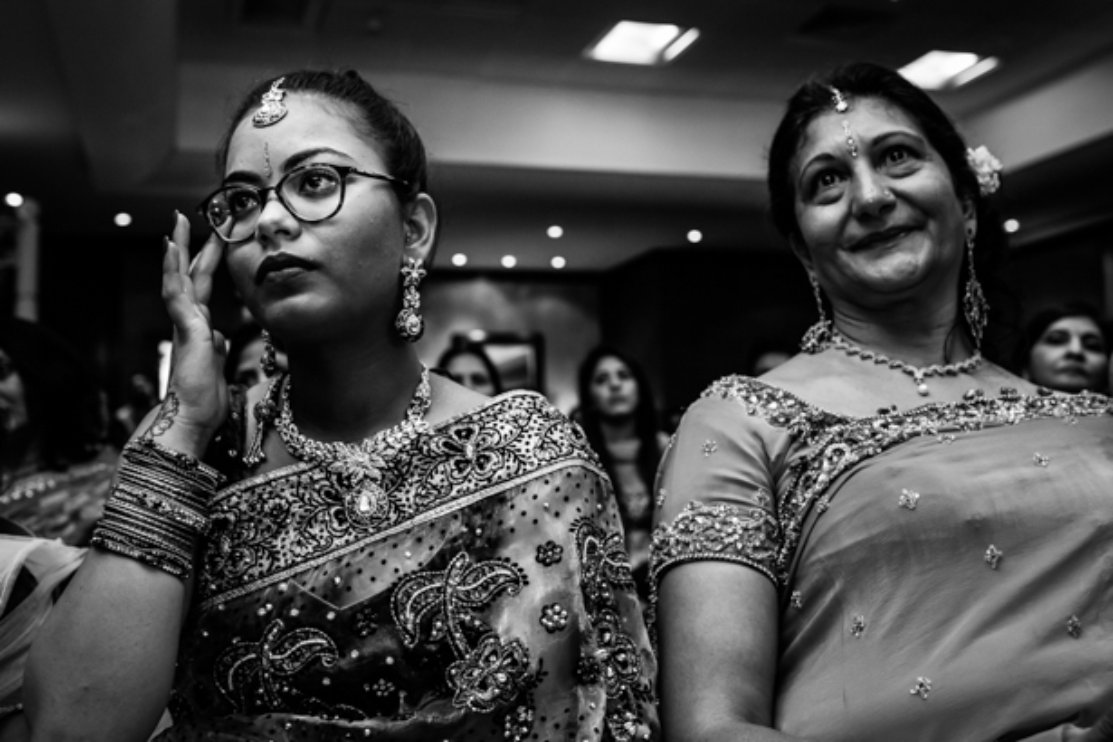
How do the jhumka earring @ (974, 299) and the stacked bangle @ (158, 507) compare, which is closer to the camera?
The stacked bangle.
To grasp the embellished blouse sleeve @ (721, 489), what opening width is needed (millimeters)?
120 mm.
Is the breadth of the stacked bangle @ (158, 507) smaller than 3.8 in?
Yes.
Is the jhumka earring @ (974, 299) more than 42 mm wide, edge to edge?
No.
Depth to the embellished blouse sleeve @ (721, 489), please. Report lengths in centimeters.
131.1 cm.
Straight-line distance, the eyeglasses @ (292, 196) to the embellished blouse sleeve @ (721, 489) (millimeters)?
379 mm.
